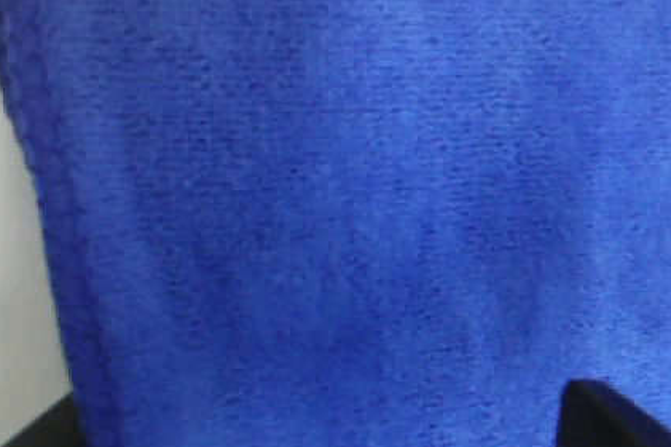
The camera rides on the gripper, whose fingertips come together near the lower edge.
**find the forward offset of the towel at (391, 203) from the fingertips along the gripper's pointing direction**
0.015 metres

